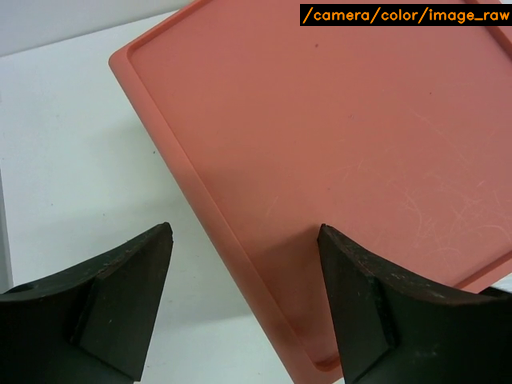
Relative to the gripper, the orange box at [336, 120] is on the right.
